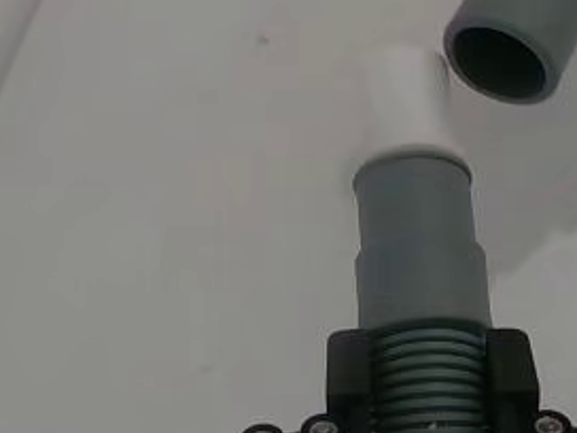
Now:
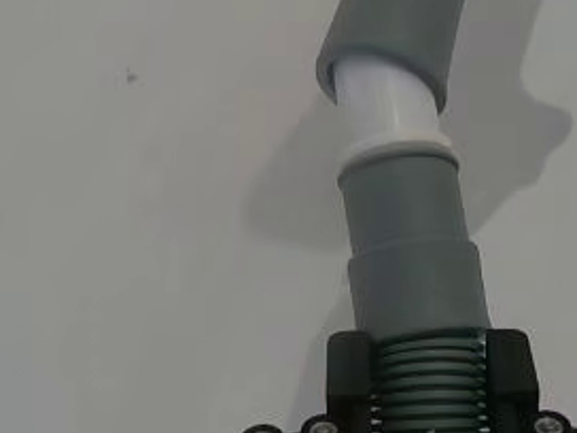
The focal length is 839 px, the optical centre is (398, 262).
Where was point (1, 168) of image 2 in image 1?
[138, 120]
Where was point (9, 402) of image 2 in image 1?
[139, 347]
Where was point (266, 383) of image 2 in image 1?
hidden
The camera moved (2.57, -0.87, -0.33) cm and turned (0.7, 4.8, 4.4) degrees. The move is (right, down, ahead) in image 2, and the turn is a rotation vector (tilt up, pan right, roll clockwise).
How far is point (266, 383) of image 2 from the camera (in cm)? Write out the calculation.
Same point in image 1: hidden, so can't triangulate
Depth ≈ 31.7 cm
